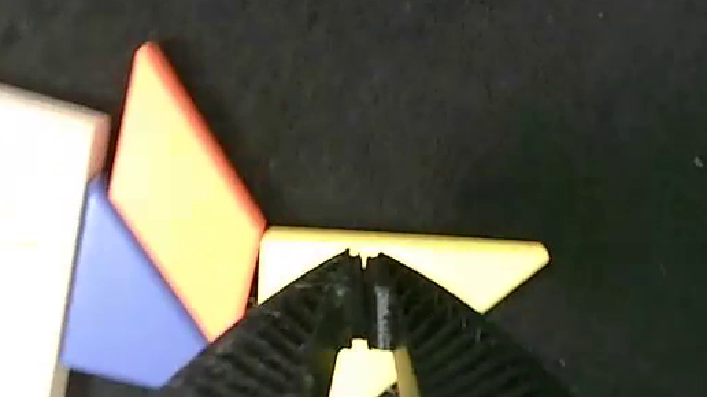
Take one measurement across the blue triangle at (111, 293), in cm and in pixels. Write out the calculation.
Real span ≈ 2.8 cm
Edge pixels: (66, 323), (154, 265)
Apparent span = √((154 - 66)² + (323 - 265)²) = 105 px
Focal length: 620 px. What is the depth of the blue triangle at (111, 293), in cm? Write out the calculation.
Depth = focal length × real span / apparent span = 620 × 2.8 / 105 = 16.5 cm
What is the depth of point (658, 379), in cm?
17.2
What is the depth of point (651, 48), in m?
0.15
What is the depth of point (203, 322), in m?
0.16
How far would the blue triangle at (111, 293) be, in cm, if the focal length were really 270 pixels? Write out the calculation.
Depth = focal length × real span / apparent span = 270 × 2.8 / 105 = 7.2 cm
